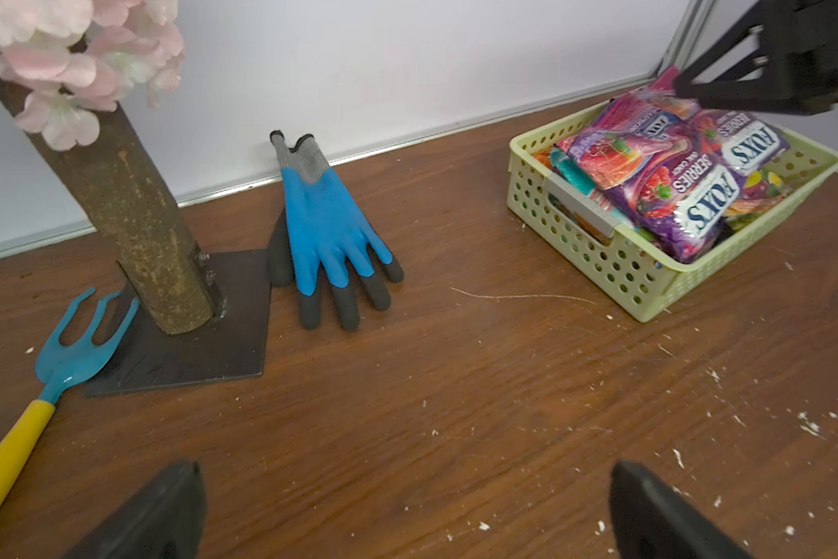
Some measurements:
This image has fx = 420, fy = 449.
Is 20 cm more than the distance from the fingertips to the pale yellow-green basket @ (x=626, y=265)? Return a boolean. False
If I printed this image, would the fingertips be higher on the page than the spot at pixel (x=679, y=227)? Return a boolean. False
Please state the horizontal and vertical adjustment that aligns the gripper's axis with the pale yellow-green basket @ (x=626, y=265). Right by 20.7 cm, down by 11.2 cm
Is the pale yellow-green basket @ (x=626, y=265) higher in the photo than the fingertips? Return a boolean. True
